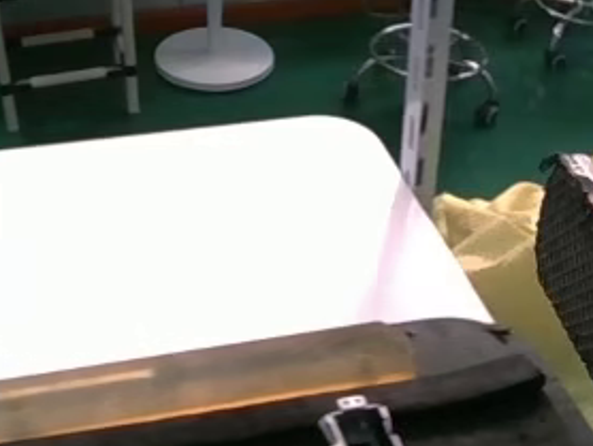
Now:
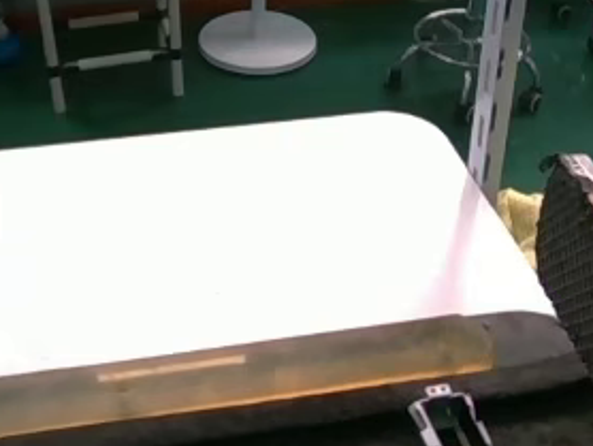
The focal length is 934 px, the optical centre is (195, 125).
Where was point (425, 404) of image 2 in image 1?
[337, 417]
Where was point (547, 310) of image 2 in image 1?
[481, 315]
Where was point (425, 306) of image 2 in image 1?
[358, 312]
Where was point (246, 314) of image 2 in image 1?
[159, 326]
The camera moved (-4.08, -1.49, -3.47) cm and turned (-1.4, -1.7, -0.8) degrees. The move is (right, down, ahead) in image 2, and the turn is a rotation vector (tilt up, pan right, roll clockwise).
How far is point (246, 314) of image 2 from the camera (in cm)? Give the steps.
Match in image 1: (159, 326)
Lens distortion: small
Without the rotation = (159, 326) rotated by (1.4, 1.7, 0.8) degrees = (184, 302)
Shift in x = 184 - 246 = -62 px
Pixels from centre = 184 - 195 = -11 px
Depth = (focal length · move right - pixels from centre · move ahead) / shift = (934 · (-4.08) - (-11) · (-3.47)) / (-62) = (-3810.72 - 38.17) / (-62) = -3848.89 / (-62) = 62.1 cm
